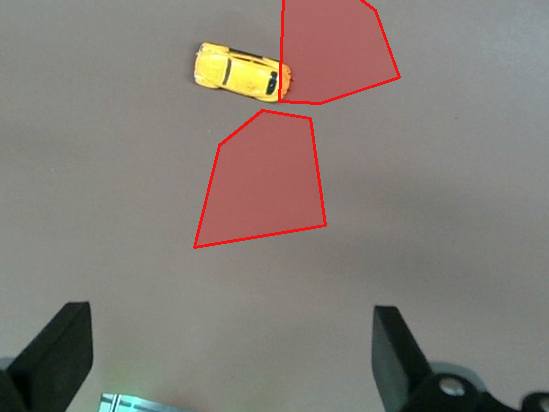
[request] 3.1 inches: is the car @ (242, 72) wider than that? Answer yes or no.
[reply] No
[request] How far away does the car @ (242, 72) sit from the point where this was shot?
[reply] The car @ (242, 72) sits about 20.1 inches away.
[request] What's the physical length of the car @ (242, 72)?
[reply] Approximately 4.3 inches.
